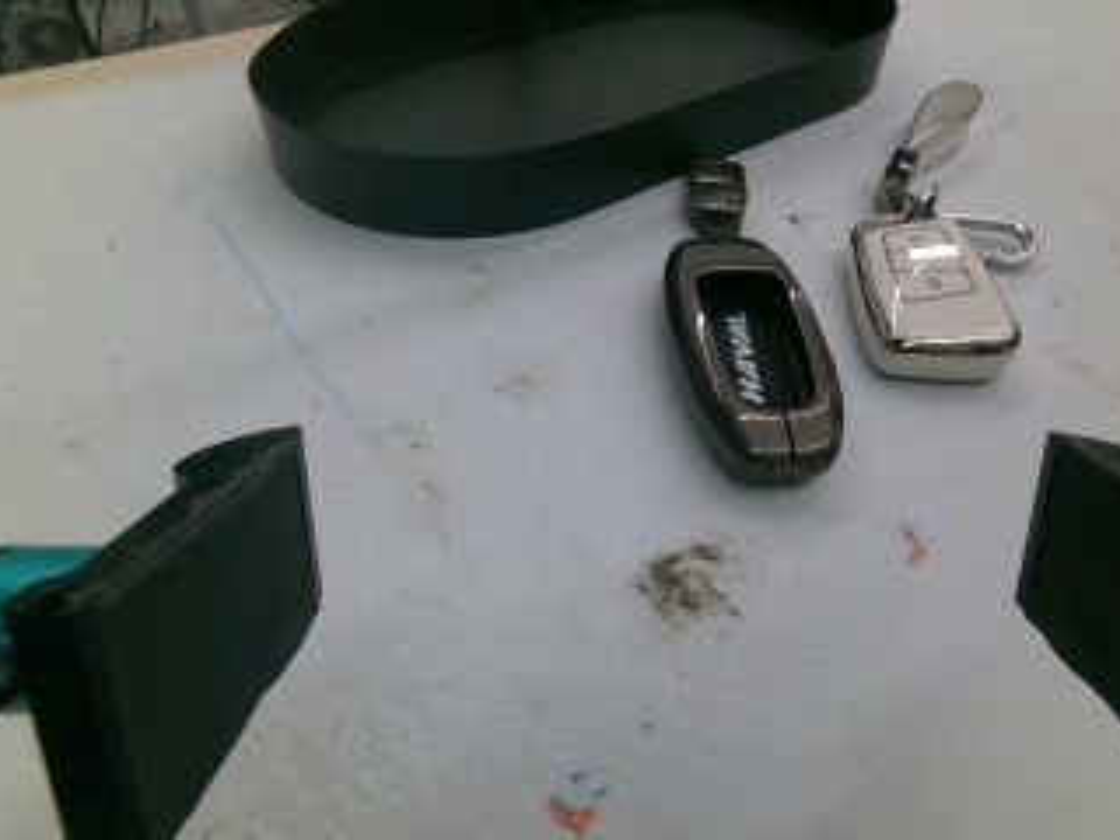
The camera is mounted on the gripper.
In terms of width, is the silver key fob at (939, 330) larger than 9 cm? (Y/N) N
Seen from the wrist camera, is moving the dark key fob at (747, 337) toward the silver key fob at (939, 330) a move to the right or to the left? Right
